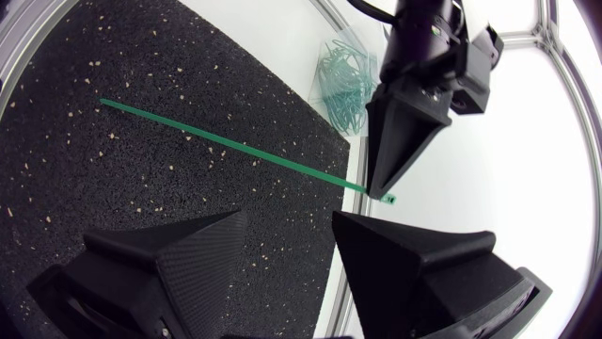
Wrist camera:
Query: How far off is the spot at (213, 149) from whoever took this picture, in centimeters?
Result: Its depth is about 24.8 centimeters.
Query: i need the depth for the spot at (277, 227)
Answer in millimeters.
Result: About 312 millimeters from the camera.
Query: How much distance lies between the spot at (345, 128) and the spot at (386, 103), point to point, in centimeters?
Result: Estimated: 34.6 centimeters.
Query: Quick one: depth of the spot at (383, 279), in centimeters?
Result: Its depth is about 6.1 centimeters.
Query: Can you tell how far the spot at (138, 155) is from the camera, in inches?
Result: I'd estimate 7.1 inches.
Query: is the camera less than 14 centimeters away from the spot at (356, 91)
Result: No.
